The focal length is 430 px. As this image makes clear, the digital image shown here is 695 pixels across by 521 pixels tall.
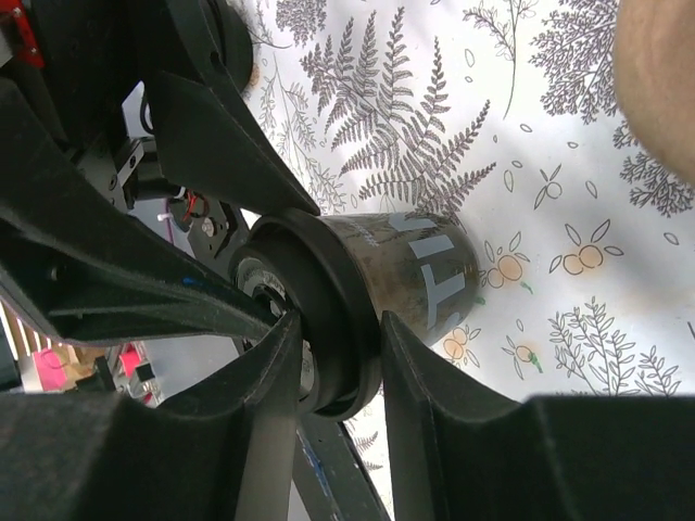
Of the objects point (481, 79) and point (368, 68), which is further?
point (368, 68)

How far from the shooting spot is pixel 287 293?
5.91 inches

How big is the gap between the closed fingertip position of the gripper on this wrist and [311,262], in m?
0.023

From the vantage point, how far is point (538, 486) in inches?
1.26

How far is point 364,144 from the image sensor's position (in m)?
0.257

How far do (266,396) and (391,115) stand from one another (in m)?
0.196

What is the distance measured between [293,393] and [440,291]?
9.7 centimetres

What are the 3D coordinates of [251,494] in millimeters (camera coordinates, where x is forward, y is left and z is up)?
(65, 15, -35)

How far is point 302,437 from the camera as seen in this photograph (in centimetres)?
39.5

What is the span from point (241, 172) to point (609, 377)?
180 millimetres

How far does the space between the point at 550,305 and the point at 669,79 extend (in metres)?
0.121

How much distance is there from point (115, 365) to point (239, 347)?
629 mm

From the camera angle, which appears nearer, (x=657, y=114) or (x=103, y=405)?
(x=103, y=405)

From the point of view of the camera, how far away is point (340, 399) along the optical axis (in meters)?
0.164

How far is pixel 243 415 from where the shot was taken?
0.207ft

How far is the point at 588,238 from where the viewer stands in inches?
6.90

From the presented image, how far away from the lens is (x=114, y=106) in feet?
0.489

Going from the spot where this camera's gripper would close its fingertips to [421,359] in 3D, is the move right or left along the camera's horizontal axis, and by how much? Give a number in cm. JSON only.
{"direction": "right", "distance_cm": 1.8}

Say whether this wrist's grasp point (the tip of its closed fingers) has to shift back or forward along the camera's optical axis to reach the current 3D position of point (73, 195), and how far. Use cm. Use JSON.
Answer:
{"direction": "back", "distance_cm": 4.4}

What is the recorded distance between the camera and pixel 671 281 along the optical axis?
15.7 centimetres

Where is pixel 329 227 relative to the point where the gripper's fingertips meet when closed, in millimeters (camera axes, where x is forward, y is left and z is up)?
(8, 5, 33)

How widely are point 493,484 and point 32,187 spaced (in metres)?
0.108

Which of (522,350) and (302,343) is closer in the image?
(302,343)

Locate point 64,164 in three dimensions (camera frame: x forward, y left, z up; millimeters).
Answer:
(102, 69, 24)

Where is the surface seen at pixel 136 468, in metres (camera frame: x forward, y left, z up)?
(0.034, 0.017, -0.016)

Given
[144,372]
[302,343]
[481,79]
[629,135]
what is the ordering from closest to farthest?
[302,343], [629,135], [481,79], [144,372]

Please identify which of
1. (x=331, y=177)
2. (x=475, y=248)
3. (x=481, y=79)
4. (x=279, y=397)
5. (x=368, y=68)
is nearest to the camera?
(x=279, y=397)
